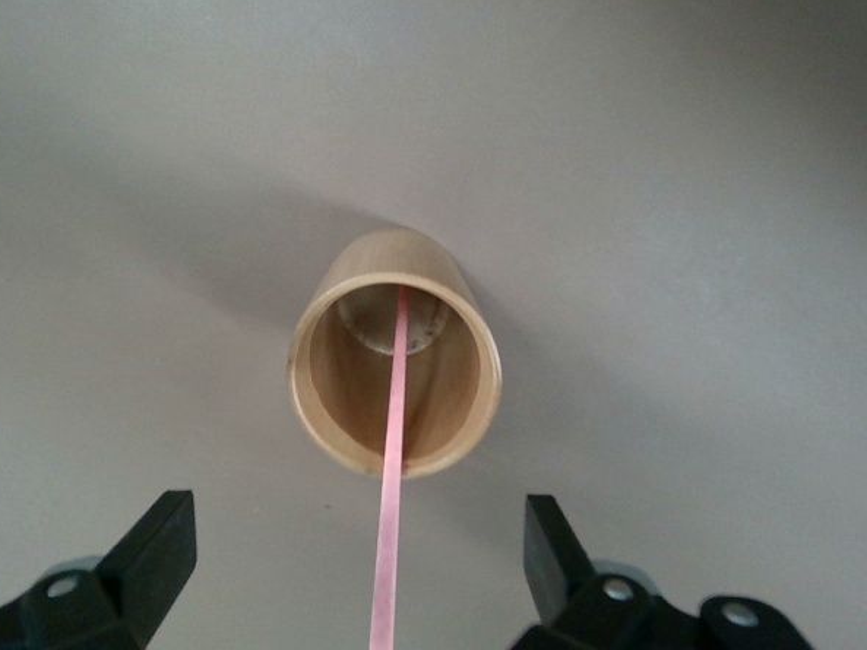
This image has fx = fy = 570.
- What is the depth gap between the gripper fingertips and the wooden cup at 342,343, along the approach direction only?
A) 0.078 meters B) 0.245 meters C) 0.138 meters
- C) 0.138 meters
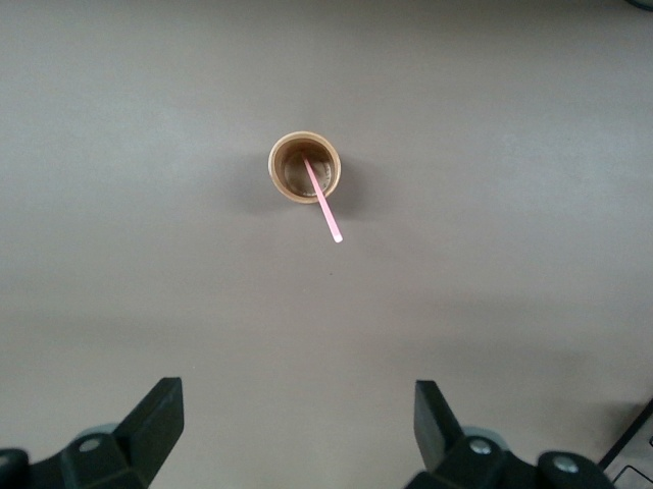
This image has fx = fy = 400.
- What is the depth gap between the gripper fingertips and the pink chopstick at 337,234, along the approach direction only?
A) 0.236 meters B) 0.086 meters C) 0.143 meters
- A) 0.236 meters
